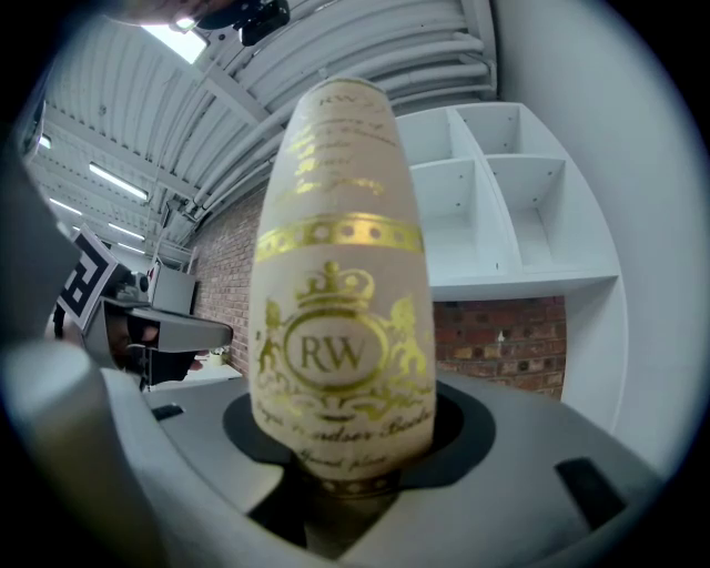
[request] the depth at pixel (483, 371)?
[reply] The depth is 455 mm.
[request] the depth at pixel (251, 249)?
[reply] The depth is 1234 mm.
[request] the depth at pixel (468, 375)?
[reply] The depth is 473 mm.
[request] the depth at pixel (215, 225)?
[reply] The depth is 1951 mm.
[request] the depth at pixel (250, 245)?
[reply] The depth is 1257 mm.
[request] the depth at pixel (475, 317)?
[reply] The depth is 510 mm.
